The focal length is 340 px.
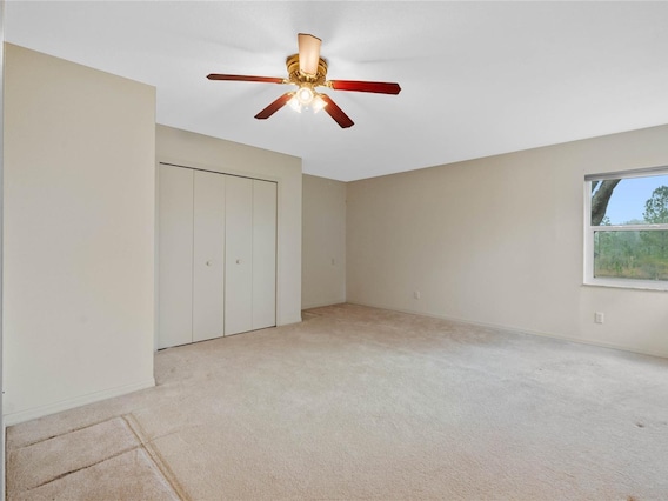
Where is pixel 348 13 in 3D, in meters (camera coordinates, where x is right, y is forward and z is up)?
(0.08, 1.86, 1.29)

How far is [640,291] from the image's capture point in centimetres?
349

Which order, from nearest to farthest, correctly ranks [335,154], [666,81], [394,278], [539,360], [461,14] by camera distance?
1. [461,14]
2. [666,81]
3. [539,360]
4. [335,154]
5. [394,278]

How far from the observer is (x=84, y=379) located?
257 cm

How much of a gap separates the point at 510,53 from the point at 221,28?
1830mm

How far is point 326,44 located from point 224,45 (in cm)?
66

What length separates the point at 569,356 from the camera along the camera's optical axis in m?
3.43

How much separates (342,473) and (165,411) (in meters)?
1.40

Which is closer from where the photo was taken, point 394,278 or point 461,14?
point 461,14

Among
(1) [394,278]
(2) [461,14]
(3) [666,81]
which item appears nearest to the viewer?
(2) [461,14]

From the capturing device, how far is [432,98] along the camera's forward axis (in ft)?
9.42

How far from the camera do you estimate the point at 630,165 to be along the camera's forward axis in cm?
356

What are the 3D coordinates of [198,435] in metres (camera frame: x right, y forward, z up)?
(-0.83, 2.13, -1.13)

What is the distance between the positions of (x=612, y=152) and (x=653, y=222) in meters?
0.88

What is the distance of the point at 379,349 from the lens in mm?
3769

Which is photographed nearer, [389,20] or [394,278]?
[389,20]

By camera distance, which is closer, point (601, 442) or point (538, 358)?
point (601, 442)

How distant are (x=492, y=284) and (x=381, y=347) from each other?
6.53 ft

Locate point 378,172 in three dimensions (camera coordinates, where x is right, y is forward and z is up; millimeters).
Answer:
(765, 5808, 1339)

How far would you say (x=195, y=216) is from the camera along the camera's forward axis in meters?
4.05

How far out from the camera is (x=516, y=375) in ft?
9.79

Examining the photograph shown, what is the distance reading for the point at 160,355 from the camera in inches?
141

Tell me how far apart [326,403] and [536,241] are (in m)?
3.43
